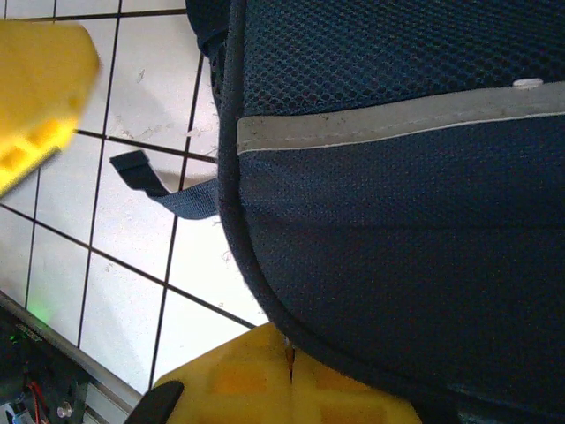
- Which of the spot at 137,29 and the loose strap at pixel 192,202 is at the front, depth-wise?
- The loose strap at pixel 192,202 is in front.
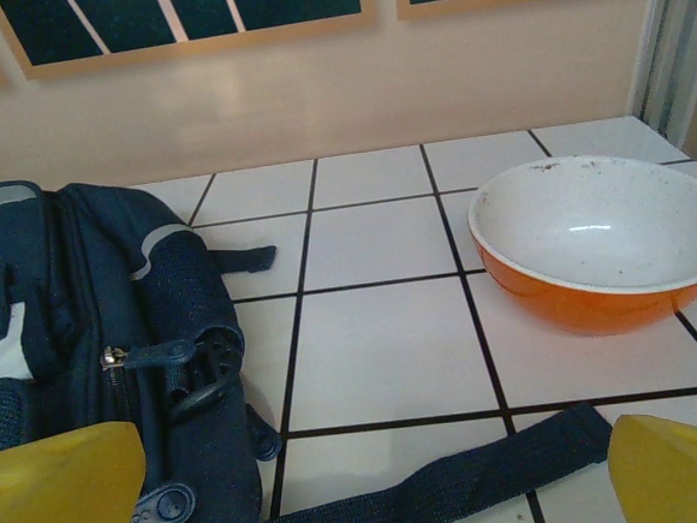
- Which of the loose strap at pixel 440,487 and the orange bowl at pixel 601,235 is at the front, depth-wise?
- The loose strap is in front.
